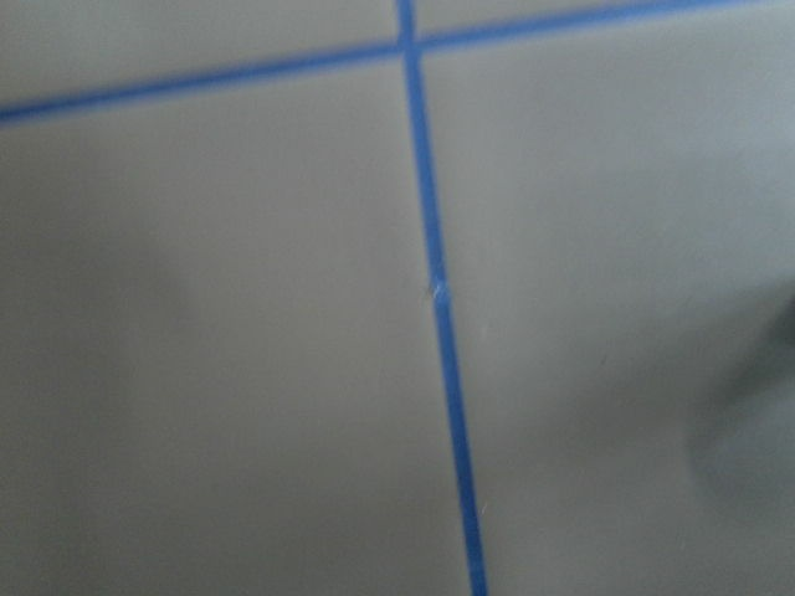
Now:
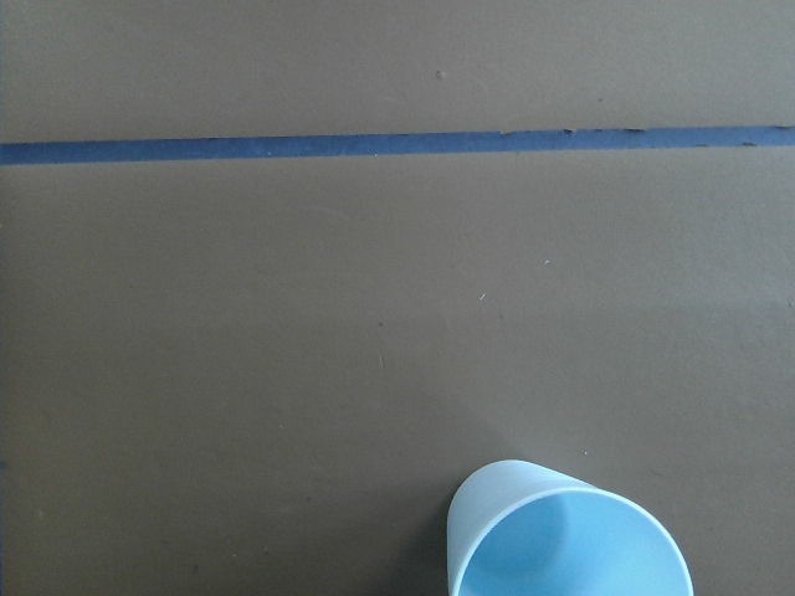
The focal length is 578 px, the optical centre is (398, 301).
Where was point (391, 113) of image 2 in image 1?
out of view
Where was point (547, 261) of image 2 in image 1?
out of view
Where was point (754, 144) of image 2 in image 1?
out of view
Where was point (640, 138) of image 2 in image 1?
out of view
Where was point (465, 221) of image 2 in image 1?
out of view
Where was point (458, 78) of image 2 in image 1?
out of view
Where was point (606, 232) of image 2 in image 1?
out of view
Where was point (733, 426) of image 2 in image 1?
out of view
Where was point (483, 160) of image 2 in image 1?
out of view
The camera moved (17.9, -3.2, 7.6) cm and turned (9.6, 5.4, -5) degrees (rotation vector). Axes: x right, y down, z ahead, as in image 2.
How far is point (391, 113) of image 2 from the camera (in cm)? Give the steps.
Same point in image 1: out of view, so can't triangulate
Depth by eye ≈ 27.2 cm
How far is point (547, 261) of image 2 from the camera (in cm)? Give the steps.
Same point in image 1: out of view, so can't triangulate
Depth by eye ≈ 27.2 cm
